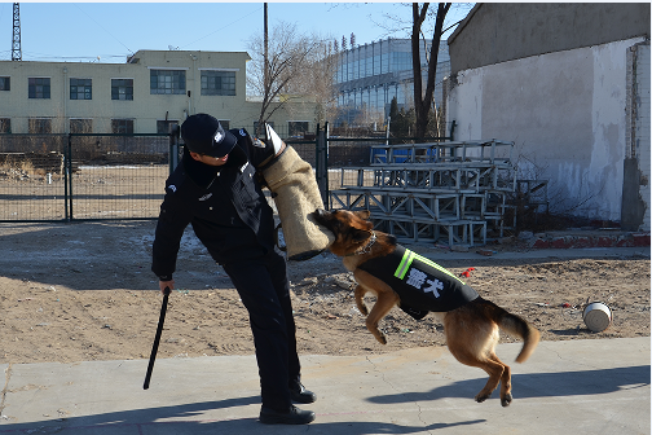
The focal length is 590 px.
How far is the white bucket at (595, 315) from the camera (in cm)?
571.1
